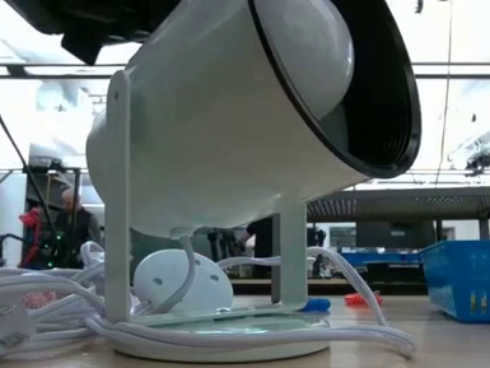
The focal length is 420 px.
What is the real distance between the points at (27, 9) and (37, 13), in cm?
0.9
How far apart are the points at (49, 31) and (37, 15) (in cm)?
2.5
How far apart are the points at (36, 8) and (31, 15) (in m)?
0.016
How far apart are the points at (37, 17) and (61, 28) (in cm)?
2.7
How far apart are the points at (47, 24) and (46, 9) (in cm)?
2.3
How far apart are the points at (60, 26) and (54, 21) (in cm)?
1.0
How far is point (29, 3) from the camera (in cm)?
38.4
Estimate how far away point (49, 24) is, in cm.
41.8
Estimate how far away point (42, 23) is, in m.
0.414
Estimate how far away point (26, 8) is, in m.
0.391
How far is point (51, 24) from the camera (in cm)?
41.8
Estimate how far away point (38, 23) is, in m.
0.415
